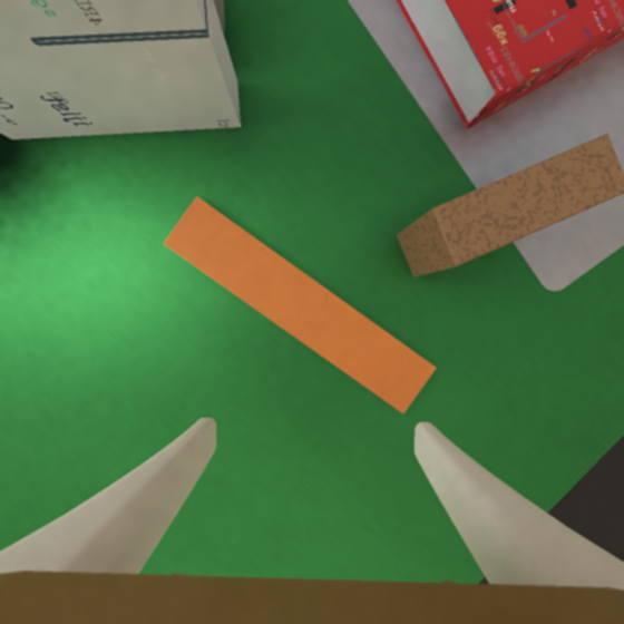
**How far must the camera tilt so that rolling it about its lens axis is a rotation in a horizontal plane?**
2°

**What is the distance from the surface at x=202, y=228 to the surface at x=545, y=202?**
16cm

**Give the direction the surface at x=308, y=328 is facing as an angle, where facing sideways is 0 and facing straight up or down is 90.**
90°

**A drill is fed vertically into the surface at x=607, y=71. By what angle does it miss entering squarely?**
0°

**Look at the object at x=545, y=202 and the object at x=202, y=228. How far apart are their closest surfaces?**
3cm

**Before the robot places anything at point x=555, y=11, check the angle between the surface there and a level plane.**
0°

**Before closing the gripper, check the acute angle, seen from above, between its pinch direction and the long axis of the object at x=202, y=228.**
35°

